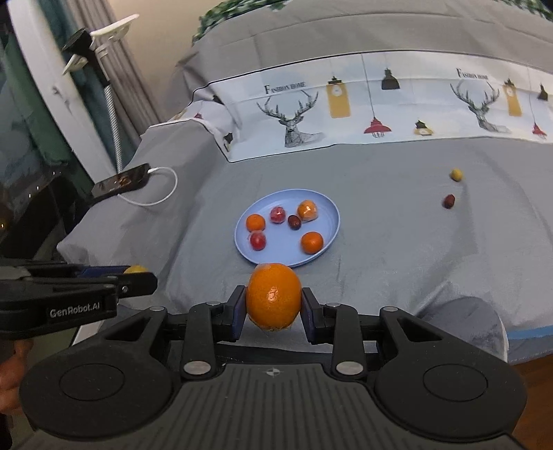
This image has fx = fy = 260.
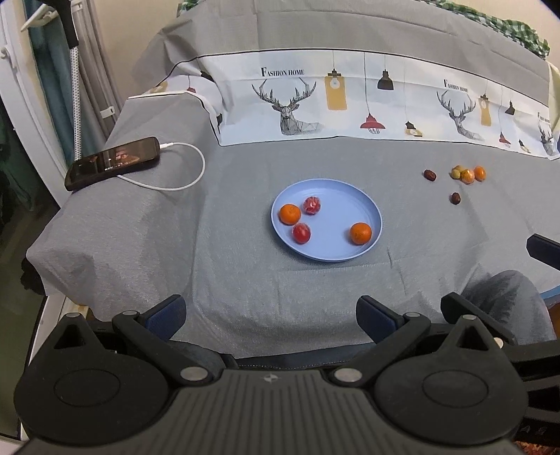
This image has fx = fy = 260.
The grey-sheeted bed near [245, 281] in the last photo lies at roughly 40.7 cm from the camera.
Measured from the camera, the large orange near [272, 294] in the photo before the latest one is 12.6 cm away.
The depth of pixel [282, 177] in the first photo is 63.7 cm.
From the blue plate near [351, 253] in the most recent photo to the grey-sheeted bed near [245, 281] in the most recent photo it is 18.1 cm.
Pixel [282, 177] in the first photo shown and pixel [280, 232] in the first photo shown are 19.5 cm apart.
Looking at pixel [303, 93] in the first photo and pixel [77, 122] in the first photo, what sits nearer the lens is pixel [303, 93] in the first photo.
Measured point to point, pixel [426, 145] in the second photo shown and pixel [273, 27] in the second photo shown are 56.9 cm apart.
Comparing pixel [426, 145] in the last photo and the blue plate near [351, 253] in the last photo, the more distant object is pixel [426, 145] in the last photo.
